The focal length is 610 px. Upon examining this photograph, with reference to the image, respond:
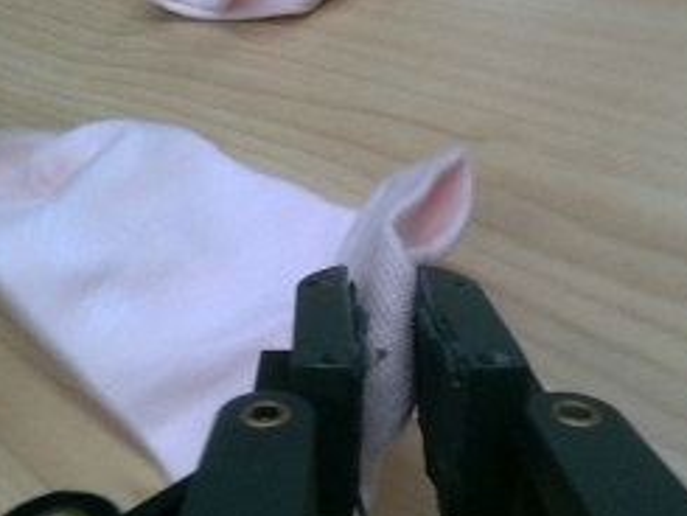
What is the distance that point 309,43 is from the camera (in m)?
0.221

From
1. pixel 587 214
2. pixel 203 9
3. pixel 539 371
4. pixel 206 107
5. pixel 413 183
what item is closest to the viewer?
pixel 413 183

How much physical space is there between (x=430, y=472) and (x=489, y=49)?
15.8cm

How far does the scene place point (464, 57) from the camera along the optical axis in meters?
0.202

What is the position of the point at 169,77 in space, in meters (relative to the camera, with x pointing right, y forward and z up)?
(-0.064, 0.224, 0.066)

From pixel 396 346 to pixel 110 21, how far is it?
0.226m

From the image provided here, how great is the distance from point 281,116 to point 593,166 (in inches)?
3.79

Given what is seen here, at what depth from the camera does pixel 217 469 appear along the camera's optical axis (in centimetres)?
6.0

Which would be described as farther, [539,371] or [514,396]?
[539,371]

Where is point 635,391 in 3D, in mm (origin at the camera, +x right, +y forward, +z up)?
(61, 126, -28)

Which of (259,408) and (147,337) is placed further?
(147,337)

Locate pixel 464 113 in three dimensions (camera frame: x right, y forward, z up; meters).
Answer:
(0.036, 0.186, 0.043)

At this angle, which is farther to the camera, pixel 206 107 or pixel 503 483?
pixel 206 107

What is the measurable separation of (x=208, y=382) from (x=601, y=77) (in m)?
0.144

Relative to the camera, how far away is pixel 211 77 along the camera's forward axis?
0.721ft

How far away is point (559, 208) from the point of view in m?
0.158

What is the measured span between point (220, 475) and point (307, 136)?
145mm

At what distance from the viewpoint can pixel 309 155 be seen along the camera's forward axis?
186mm

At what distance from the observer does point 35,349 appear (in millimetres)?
160

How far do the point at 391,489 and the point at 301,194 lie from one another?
0.084 metres

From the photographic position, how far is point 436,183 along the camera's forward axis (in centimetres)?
10.9

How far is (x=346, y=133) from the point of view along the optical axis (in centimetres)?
19.0

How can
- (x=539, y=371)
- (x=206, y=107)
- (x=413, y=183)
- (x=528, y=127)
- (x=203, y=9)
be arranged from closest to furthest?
(x=413, y=183) < (x=539, y=371) < (x=528, y=127) < (x=206, y=107) < (x=203, y=9)
